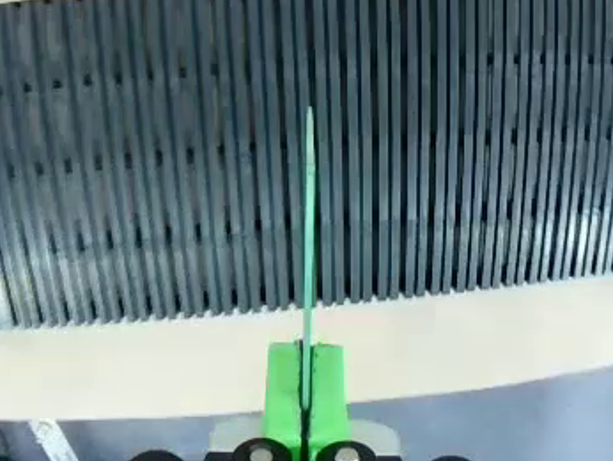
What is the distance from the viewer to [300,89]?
0.310m

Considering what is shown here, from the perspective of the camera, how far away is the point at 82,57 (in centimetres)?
28.9

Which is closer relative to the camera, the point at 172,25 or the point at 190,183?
the point at 172,25

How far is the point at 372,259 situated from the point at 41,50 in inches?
8.19

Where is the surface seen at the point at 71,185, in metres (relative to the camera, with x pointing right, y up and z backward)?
(-0.121, 0.023, -0.312)

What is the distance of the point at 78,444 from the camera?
4.778 ft

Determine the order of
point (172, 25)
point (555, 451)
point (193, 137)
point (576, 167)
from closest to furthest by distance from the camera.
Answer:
point (172, 25) < point (193, 137) < point (576, 167) < point (555, 451)

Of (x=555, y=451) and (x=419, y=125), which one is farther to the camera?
(x=555, y=451)

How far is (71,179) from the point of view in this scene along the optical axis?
0.311 metres

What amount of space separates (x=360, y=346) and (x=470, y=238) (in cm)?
9.8

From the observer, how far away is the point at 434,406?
156.7cm

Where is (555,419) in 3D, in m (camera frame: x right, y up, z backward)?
(0.704, -0.537, -1.652)

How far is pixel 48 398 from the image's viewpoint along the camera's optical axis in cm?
37.7

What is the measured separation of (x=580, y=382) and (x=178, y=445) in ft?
3.587

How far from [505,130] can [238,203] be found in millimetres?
149

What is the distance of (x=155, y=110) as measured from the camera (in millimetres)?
305

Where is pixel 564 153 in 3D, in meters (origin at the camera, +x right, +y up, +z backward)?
(0.148, 0.043, -0.342)

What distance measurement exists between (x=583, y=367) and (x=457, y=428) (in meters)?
1.268

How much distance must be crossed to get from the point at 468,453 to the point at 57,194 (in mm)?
1583

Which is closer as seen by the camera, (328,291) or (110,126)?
(110,126)

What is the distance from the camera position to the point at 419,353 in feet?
1.306

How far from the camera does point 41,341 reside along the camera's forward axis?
363 mm

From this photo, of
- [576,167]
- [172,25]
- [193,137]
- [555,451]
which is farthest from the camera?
[555,451]
